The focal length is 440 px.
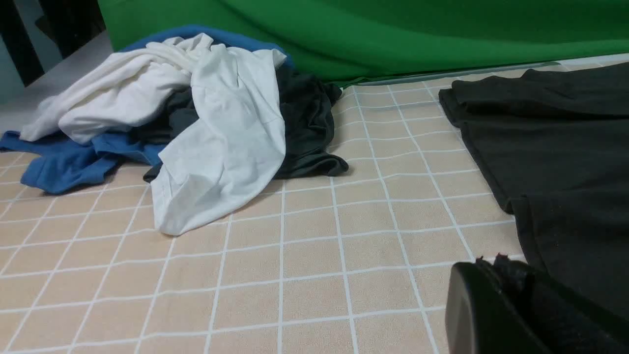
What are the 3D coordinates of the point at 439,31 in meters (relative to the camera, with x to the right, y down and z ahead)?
(0.168, -0.206, 0.610)

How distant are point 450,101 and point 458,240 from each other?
0.805ft

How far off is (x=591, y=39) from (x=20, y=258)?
72.3 centimetres

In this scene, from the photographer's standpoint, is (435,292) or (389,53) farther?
(389,53)

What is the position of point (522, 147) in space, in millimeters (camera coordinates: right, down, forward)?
(200, -34, 432)

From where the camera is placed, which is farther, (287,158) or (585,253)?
(287,158)

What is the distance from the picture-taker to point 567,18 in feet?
1.957

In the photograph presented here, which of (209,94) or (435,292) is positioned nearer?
(435,292)

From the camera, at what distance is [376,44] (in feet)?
2.005

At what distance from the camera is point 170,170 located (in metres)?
0.431

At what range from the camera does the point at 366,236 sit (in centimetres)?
36.0

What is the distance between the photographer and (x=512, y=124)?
0.471 m

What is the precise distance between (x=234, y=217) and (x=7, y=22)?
102.4 centimetres

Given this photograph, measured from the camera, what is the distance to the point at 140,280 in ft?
1.146

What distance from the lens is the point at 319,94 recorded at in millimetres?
549

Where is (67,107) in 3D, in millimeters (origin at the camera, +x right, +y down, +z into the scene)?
(-290, -87, 521)

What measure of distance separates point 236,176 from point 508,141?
27.3 centimetres

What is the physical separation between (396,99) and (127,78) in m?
0.328

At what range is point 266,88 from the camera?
0.486 m

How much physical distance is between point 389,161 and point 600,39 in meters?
0.394

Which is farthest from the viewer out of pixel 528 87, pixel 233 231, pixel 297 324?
pixel 528 87

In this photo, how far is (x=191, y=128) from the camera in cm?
45.1

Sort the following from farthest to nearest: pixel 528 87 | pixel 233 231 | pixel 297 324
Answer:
pixel 528 87 → pixel 233 231 → pixel 297 324
